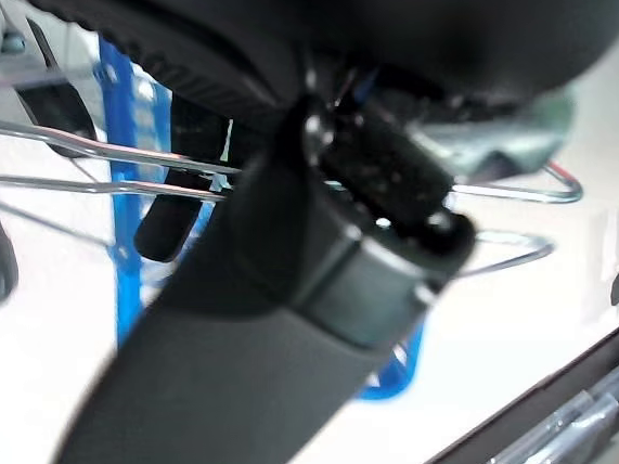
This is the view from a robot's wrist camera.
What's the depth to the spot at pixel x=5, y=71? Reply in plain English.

Maybe 17.6 inches.

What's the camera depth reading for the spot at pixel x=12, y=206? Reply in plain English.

Around 18.9 inches.

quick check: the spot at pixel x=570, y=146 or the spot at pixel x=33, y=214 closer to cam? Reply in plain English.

The spot at pixel x=33, y=214 is nearer.

